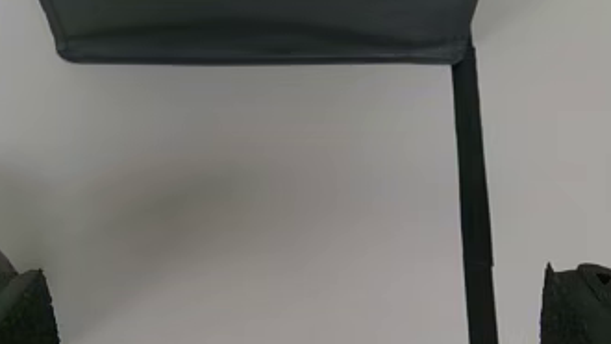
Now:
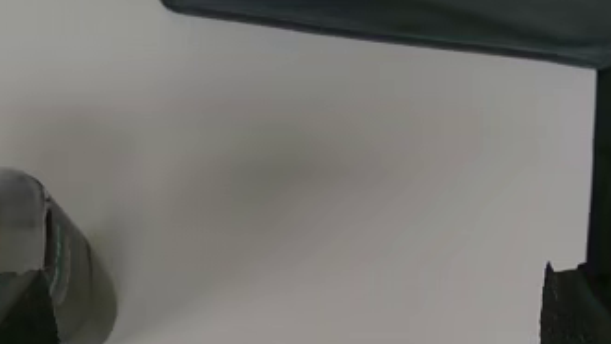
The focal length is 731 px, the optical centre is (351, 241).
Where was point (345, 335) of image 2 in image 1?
[254, 319]
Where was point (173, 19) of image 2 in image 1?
[71, 69]
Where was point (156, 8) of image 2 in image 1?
[54, 61]
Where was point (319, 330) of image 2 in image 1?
[231, 318]
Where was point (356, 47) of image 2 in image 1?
[237, 73]
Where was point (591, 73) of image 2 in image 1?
[446, 68]
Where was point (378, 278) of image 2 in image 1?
[279, 266]
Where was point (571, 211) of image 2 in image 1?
[442, 187]
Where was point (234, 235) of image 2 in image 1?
[145, 247]
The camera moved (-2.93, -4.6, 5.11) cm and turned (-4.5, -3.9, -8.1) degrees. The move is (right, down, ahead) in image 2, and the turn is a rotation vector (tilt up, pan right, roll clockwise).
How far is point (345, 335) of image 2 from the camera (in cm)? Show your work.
Match in image 1: (254, 319)
Lens distortion: small
Without the rotation = (254, 319) rotated by (4.5, 3.9, 8.1) degrees = (299, 250)
Parallax in y = 250 - 335 = -85 px
Pixels from centre = 250 - 241 = 9 px
Depth = (focal length · move down - pixels from centre · move ahead) / parallax = (731 · (-4.6) - 9 · 5.11) / (-85) = (-3362.6 - 45.99) / (-85) = -3408.59 / (-85) = 40.1 cm
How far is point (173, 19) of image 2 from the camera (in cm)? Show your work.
Match in image 1: (71, 69)
Lens distortion: small
Without the rotation = (71, 69) rotated by (4.5, 3.9, 8.1) degrees = (152, -23)
Parallax in y = -23 - 19 = -42 px
Pixels from centre = -23 - 241 = -264 px
Depth = (focal length · move down - pixels from centre · move ahead) / parallax = (731 · (-4.6) - (-264) · 5.11) / (-42) = (-3362.6 - (-1349.04)) / (-42) = -2013.56 / (-42) = 47.9 cm
